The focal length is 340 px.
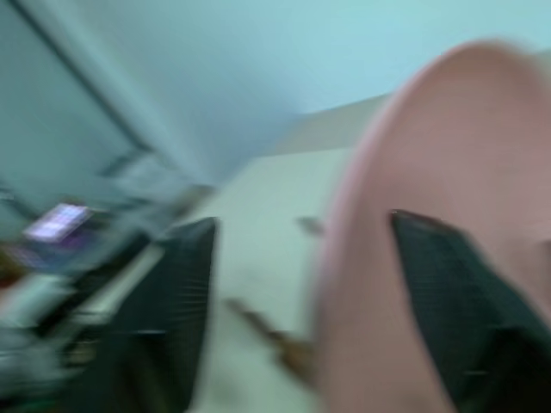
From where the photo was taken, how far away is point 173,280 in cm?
7.0

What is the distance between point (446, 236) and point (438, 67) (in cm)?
6.3

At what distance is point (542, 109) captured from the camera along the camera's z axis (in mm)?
159

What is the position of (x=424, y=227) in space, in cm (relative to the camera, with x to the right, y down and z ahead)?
(3.7, 0.5, 8.2)

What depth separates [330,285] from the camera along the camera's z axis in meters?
0.082

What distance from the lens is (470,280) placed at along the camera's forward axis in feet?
0.222

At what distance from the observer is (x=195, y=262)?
0.078m

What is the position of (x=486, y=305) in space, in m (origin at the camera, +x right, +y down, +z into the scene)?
(0.041, 0.019, 0.064)

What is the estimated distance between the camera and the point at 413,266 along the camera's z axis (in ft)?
0.282

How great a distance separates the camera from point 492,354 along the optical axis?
62 millimetres

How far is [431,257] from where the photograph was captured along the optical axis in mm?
77

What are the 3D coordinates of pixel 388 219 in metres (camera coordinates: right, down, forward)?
(0.030, 0.004, 0.088)

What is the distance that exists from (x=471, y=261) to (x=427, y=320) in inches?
0.73

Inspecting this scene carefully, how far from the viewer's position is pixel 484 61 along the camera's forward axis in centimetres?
12.7

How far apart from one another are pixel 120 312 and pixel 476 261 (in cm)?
7.3
